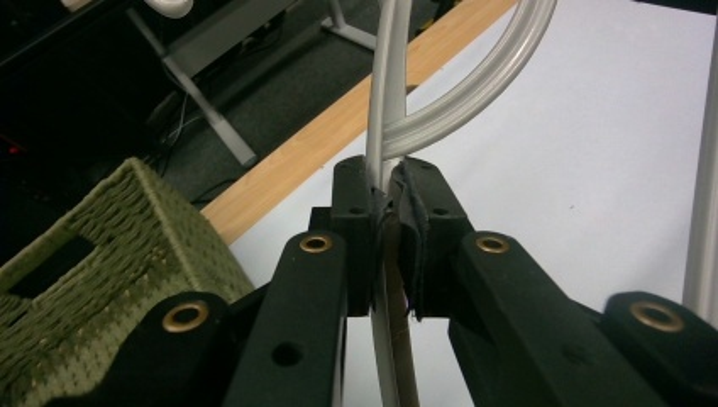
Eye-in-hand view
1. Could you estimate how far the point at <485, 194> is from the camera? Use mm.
354mm
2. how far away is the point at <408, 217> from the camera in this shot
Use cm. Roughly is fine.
9cm
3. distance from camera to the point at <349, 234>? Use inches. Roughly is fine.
3in
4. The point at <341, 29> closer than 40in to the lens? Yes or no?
no
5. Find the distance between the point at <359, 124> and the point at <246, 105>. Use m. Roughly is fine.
1.39m
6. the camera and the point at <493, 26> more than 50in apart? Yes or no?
no
